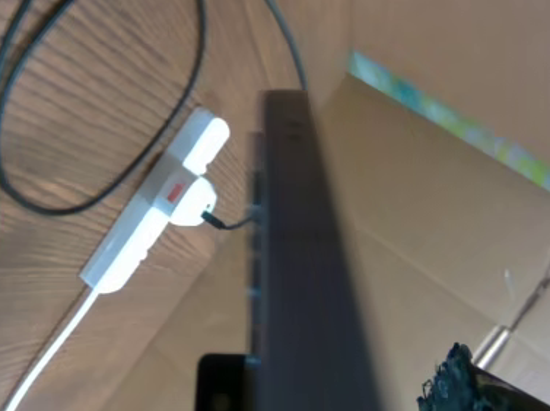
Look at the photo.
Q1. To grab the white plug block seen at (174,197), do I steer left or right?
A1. Left

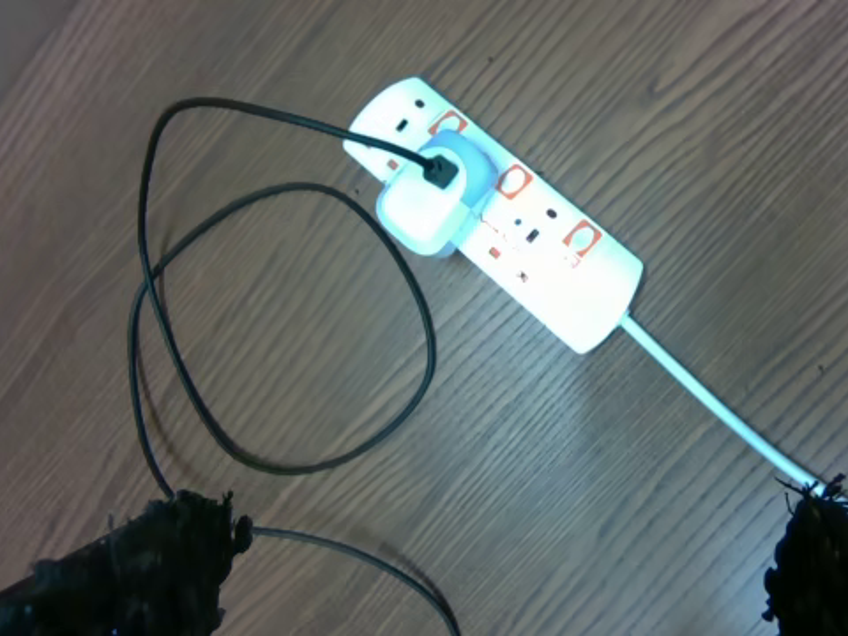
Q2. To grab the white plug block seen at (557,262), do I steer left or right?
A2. Right

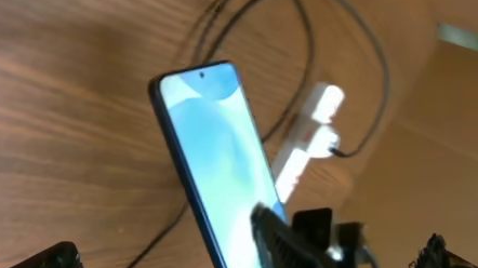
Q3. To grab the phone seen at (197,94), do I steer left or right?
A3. Left

